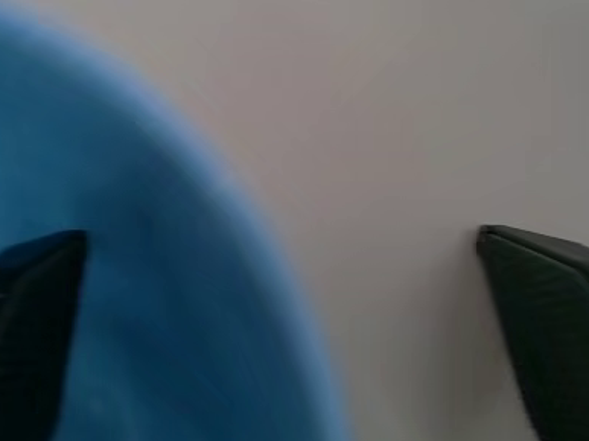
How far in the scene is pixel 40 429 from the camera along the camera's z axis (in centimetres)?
7.5

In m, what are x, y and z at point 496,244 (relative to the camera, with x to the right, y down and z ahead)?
(0.030, 0.004, 0.094)

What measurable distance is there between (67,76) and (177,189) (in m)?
0.021

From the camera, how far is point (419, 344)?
99 mm

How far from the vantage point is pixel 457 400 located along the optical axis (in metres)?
0.095

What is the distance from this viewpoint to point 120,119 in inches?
3.02

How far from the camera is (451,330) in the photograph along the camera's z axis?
0.328 feet

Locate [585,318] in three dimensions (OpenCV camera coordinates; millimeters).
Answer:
(35, 12, 77)

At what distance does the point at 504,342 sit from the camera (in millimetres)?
99

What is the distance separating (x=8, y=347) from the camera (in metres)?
0.066

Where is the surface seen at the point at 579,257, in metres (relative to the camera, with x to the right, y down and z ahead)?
(0.036, 0.005, 0.081)

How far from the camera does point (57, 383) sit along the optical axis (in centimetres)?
8.0

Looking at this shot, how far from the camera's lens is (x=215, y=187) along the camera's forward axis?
80 millimetres
